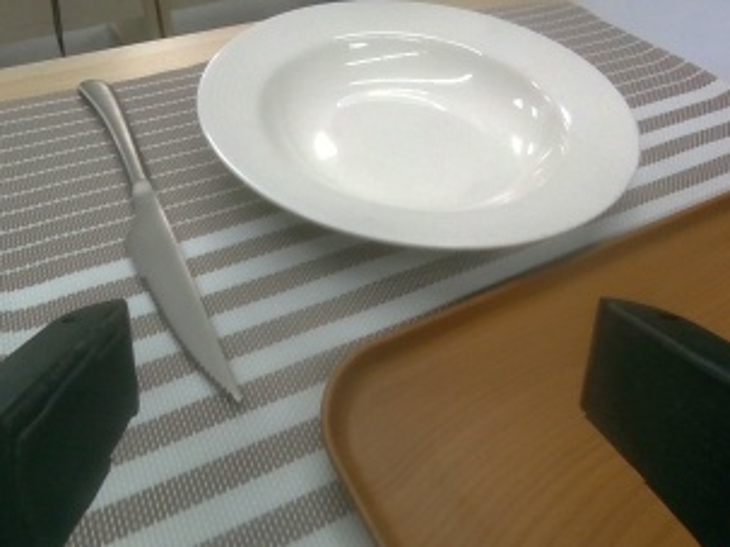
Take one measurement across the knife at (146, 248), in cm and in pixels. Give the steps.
Actual size ≈ 2.1 cm
Opposite edges: (130, 255), (174, 236)
Apparent size = √((174 − 130)² + (255 − 236)²) = 48 px
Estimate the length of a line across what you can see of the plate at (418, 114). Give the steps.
Actual size ≈ 20.1 cm
Opposite edges: (199, 103), (636, 146)
Apparent size = √((636 − 199)² + (146 − 103)²) = 439 px
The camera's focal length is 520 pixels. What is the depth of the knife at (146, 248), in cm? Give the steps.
Depth = focal length × actual size ÷ apparent size = 520 × 2.1 ÷ 48 = 22.8 cm
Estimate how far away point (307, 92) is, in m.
0.29
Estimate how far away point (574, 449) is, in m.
0.18
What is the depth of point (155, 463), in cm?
17.1
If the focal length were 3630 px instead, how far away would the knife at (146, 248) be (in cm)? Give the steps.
Depth = focal length × actual size ÷ apparent size = 3630 × 2.1 ÷ 48 = 158.8 cm
